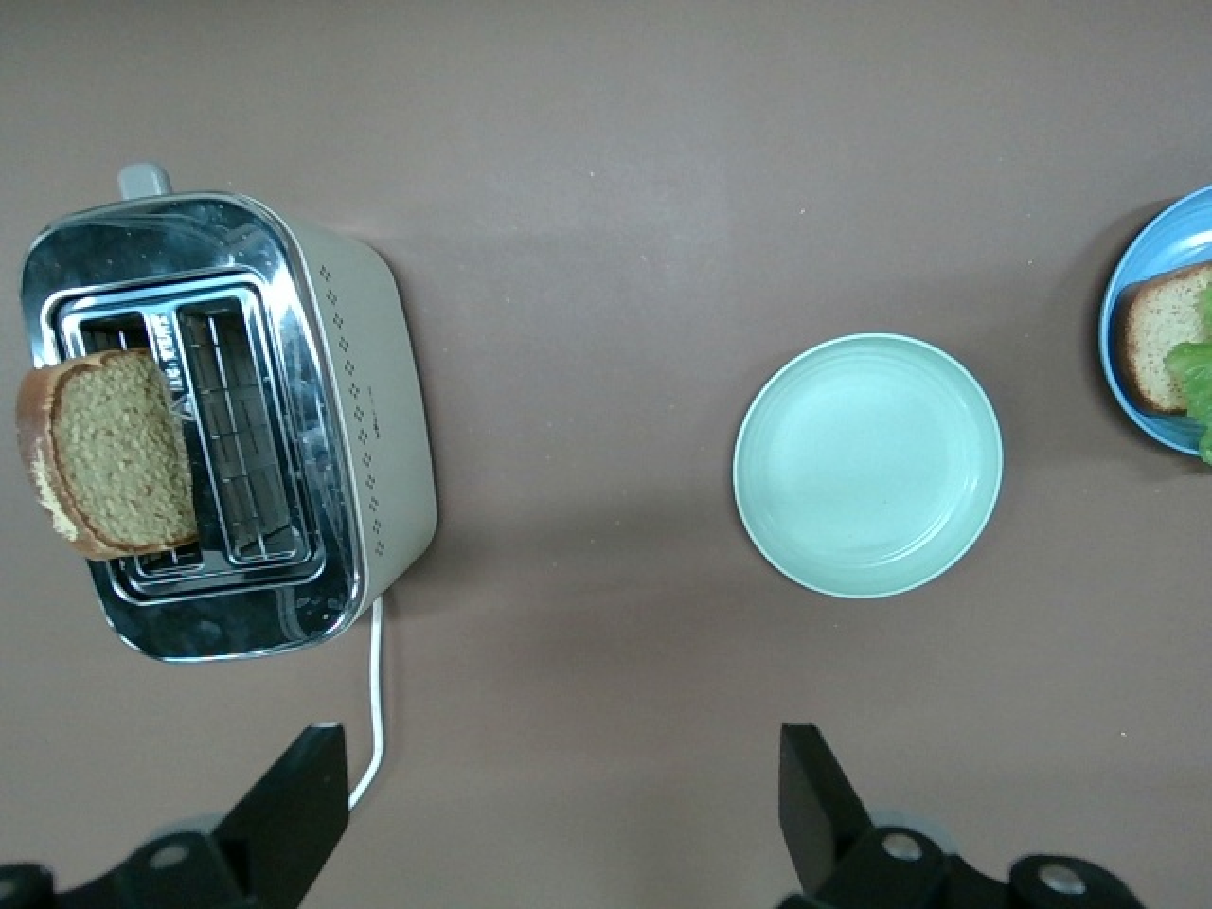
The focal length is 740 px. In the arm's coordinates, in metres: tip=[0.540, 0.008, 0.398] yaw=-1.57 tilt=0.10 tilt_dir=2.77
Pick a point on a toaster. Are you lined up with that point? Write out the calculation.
Toaster: pixel (267, 317)
Where the gripper would land: (618, 449)
Offset right in the picture ~ -0.172 m
Offset up in the picture ~ 0.101 m
Picture right, in the arm's axes = (cos(yaw), sin(yaw)) = (cos(-1.57), sin(-1.57)) = (0.001, -1.000)
Picture up, in the arm's axes = (-sin(yaw), cos(yaw)) = (1.000, 0.001)
Move = offset right * picture right + offset up * picture up = -0.172 * (0.001, -1.000) + 0.101 * (1.000, 0.001) = (0.101, 0.172) m
Goal = tip + move = (0.540, 0.008) + (0.101, 0.172) = (0.641, 0.180) m
Length of the move = sqrt(0.101**2 + 0.172**2) = 0.199 m
Lined up (within 0.02 m)? 0.199 >= 0.02, so no
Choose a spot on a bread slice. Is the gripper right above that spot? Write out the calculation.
Bread slice: pixel (99, 430)
Where the gripper would land: (618, 449)
Offset right in the picture ~ -0.251 m
Offset up in the picture ~ 0.047 m
Picture right, in the arm's axes = (cos(yaw), sin(yaw)) = (cos(-1.57), sin(-1.57)) = (0.001, -1.000)
Picture up, in the arm's axes = (-sin(yaw), cos(yaw)) = (1.000, 0.001)
Move = offset right * picture right + offset up * picture up = -0.251 * (0.001, -1.000) + 0.047 * (1.000, 0.001) = (0.047, 0.251) m
Goal = tip + move = (0.540, 0.008) + (0.047, 0.251) = (0.587, 0.259) m
Length of the move = sqrt(0.047**2 + 0.251**2) = 0.255 m
Lined up (within 0.02 m)? 0.255 >= 0.02, so no
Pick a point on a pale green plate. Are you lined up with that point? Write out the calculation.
Pale green plate: pixel (868, 444)
Where the gripper would land: (618, 449)
Offset right in the picture ~ 0.189 m
Offset up in the picture ~ 0.002 m
Picture right, in the arm's axes = (cos(yaw), sin(yaw)) = (cos(-1.57), sin(-1.57)) = (0.001, -1.000)
Picture up, in the arm's axes = (-sin(yaw), cos(yaw)) = (1.000, 0.001)
Move = offset right * picture right + offset up * picture up = 0.189 * (0.001, -1.000) + 0.002 * (1.000, 0.001) = (0.002, -0.189) m
Goal = tip + move = (0.540, 0.008) + (0.002, -0.189) = (0.542, -0.181) m
Length of the move = sqrt(0.002**2 + (-0.189)**2) = 0.189 m
Lined up (within 0.02 m)? 0.189 >= 0.02, so no
